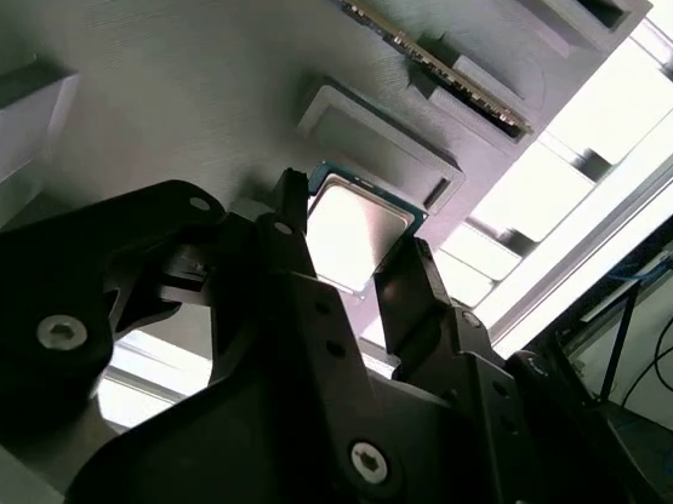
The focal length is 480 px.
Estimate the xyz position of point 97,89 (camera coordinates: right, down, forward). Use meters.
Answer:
(-0.078, -0.053, 0.153)

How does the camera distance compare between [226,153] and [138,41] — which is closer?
[138,41]

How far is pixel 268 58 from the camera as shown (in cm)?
15.1

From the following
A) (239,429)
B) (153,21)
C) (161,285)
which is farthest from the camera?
(153,21)

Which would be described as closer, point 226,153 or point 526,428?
point 526,428

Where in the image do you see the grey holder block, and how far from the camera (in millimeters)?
(386, 141), 157 millimeters

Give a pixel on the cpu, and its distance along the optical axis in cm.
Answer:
[353,225], 14.7 cm

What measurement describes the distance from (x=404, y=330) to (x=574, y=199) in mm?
99

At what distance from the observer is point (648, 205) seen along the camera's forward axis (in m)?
0.193

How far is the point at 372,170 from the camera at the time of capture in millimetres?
162

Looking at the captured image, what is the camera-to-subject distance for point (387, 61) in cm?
15.3

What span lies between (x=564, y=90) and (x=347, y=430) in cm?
14.3

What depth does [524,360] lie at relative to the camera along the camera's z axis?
113 millimetres

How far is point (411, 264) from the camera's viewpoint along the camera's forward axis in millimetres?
146

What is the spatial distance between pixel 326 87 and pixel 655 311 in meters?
1.268

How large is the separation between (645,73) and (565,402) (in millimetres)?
126

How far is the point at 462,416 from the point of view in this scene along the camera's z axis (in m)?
0.088

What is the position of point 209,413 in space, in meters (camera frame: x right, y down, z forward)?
(-0.018, 0.023, 0.066)

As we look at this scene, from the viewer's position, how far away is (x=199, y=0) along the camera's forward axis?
14.1 centimetres

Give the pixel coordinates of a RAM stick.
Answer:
(414, 39)
